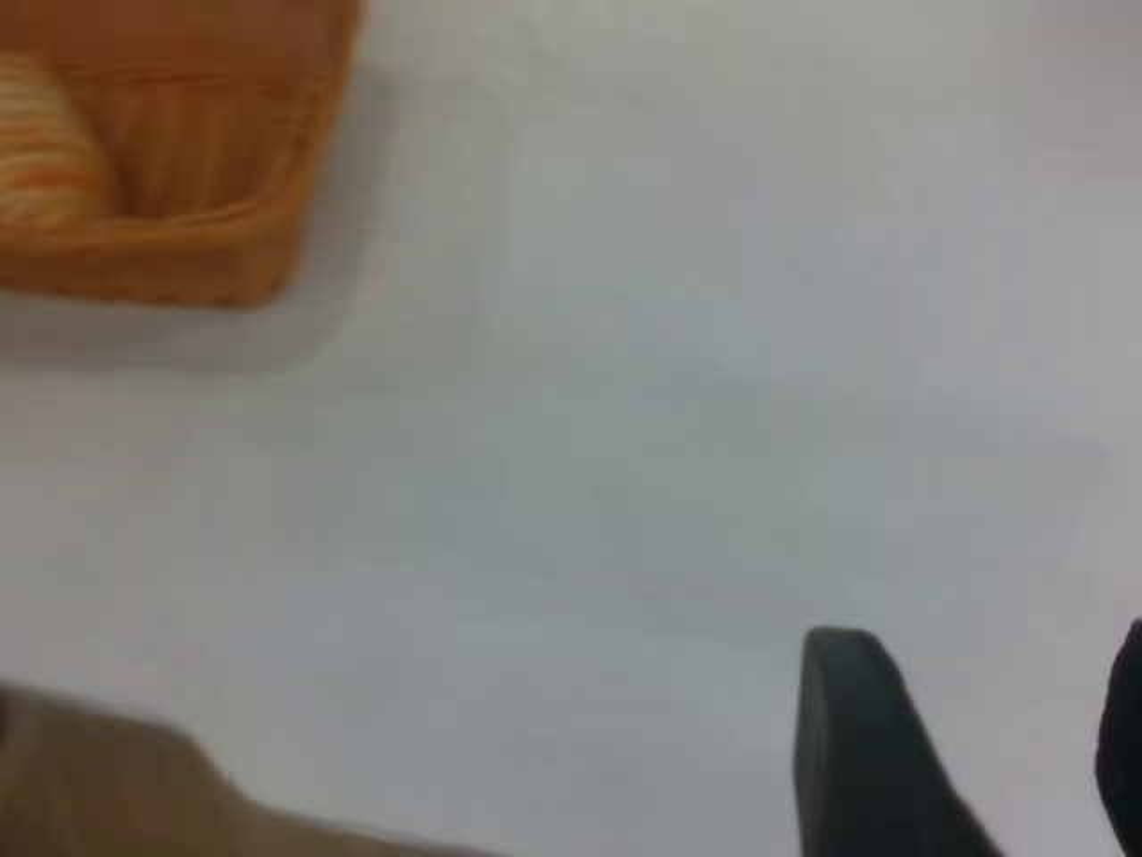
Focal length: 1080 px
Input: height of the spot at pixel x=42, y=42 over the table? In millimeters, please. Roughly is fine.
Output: It's 24 mm up.
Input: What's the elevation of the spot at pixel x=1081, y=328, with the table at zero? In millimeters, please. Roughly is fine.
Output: Its height is 0 mm.
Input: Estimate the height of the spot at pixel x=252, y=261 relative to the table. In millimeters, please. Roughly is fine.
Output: It's 53 mm up.
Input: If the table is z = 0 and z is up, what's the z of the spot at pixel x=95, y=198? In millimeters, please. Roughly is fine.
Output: Its height is 57 mm.
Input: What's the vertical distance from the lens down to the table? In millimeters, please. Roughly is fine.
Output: It's 417 mm up.
